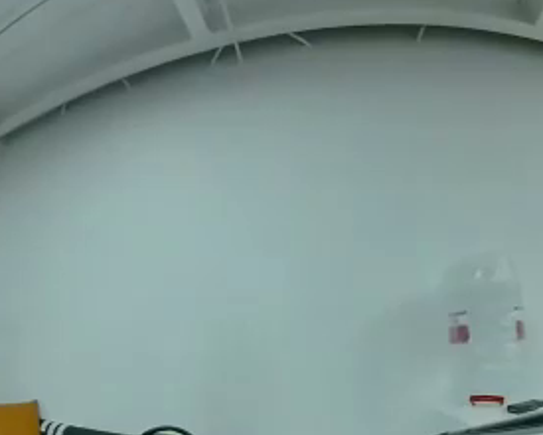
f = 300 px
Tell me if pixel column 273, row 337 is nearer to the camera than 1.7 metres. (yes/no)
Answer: yes
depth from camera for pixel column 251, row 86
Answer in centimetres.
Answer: 167.5 centimetres
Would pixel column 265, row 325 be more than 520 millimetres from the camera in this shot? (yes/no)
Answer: yes
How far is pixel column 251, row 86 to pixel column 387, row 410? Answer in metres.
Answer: 1.680 metres
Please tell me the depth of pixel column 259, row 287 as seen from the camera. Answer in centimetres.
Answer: 119.3 centimetres
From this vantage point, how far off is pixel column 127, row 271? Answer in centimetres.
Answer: 131.2 centimetres
